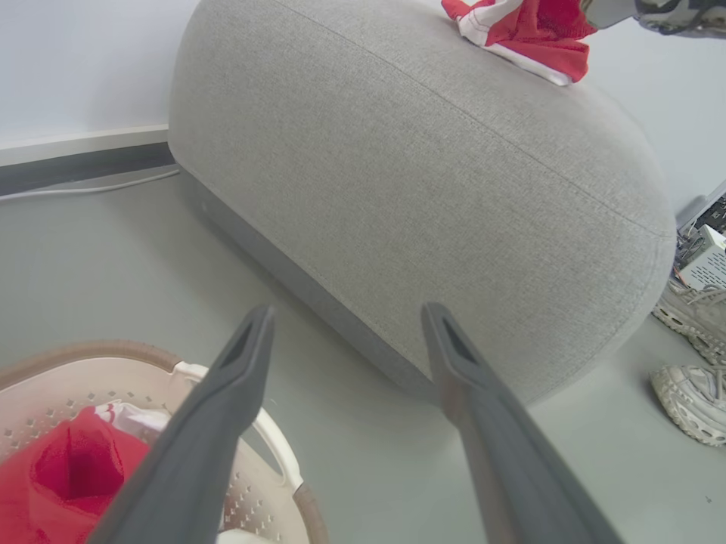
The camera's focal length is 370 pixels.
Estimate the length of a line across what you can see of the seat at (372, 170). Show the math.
Actual size ≈ 54.4 cm
Endpoints: (175, 64), (646, 317)
Size in the image = sqrt((646 - 175)^2 + (317 - 64)^2) = 535 px
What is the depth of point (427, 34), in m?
0.35
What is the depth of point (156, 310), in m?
0.45
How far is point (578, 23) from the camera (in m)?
0.34
